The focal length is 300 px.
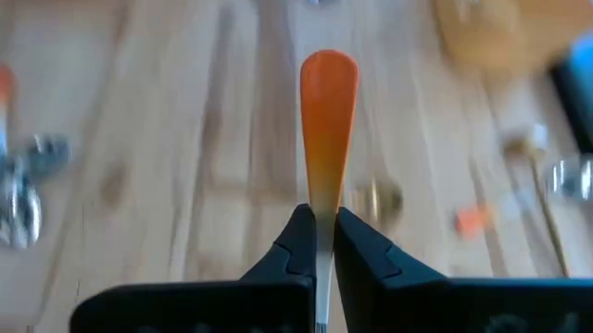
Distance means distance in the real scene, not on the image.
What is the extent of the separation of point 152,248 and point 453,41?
1.224 feet

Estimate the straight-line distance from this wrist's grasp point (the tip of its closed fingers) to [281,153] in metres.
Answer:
0.18

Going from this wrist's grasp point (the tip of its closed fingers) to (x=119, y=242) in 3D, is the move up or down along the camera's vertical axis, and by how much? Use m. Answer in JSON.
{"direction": "down", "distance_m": 0.040}

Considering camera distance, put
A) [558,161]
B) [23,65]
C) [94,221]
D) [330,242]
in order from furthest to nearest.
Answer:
[558,161], [23,65], [94,221], [330,242]

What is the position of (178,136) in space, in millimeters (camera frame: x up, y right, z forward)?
(27, -112, 270)

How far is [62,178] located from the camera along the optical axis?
24.1 cm

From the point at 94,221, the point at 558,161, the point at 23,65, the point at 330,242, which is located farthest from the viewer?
the point at 558,161

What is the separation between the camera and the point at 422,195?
28.6cm

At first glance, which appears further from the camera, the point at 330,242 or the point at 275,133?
the point at 275,133

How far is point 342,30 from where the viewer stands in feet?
1.15

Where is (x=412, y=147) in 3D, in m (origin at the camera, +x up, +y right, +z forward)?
(0.020, 0.112, 0.305)

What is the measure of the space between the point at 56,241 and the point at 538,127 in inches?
18.95

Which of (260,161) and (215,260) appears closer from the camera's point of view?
(215,260)

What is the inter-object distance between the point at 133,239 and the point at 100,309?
0.753 feet

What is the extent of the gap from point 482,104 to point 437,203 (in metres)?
0.14

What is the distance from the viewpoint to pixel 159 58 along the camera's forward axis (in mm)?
298

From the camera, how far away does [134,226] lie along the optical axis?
236mm

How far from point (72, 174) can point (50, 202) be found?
0.084 ft

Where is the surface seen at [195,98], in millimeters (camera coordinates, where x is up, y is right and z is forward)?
(66, -102, 287)

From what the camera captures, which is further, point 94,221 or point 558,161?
point 558,161

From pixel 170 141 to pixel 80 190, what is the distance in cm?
7.9

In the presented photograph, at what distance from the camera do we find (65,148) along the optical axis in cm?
24.9

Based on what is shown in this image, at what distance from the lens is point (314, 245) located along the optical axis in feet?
0.24

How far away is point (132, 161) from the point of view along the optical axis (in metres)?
0.26

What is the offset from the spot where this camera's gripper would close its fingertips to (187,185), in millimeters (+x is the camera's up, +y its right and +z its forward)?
(3, -108, 146)

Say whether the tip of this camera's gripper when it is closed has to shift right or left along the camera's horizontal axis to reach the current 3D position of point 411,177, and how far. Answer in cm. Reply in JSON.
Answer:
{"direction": "right", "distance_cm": 9.6}

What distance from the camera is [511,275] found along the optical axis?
270 millimetres
